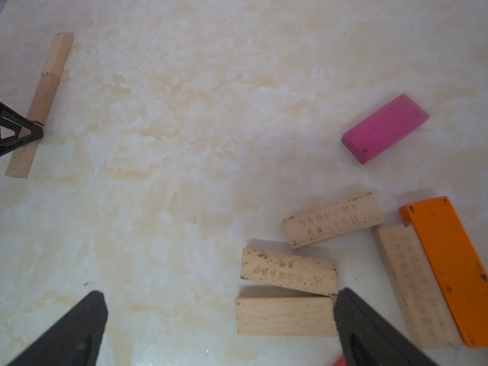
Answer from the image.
Q: left or right for the plain block located at (283, 310)
A) left
B) right
A: B
Q: left or right for the magenta block located at (384, 128)
A) left
B) right
A: B
Q: left or right for the orange block located at (456, 272)
A) left
B) right
A: B
